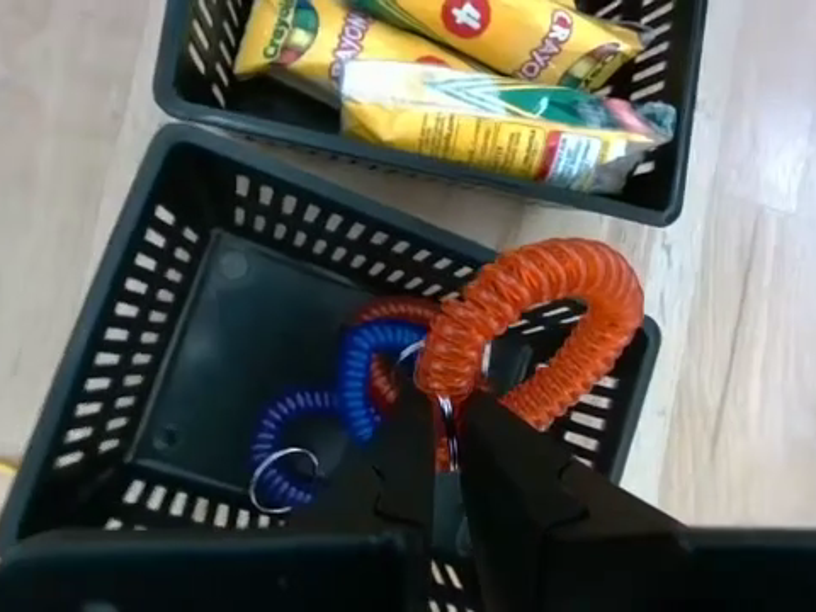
(1) Which direction, as seen by the camera, would carry the orange coil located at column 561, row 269 toward the yellow crayon pack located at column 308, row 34 rather than away from it: left or right? Return JSON.
Solution: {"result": "left"}
(2) If you cut the picture in two and binned the half without the yellow packet located at column 561, row 136, which half, left or right, did you bin? Return JSON.
Solution: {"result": "left"}
(3) If this photo were mirrored side-to-side, on which side of centre would the yellow packet located at column 561, row 136 be: right or left? Return JSON.
Solution: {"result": "left"}
(4) Is the sign of range_to(the yellow packet located at column 561, row 136) minus range_to(the orange coil) positive or negative? Return JSON.
Solution: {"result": "positive"}
(5) A rangefinder aimed at the orange coil accidentally measured the yellow packet located at column 561, row 136 instead. Is the resulting reading for the orange coil too low or too high? Return JSON.
Solution: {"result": "too high"}
(6) For a person standing opposite the camera and facing it, which side of the yellow crayon pack is the orange coil on from their point of view, left or right? Return JSON.
Solution: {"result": "left"}
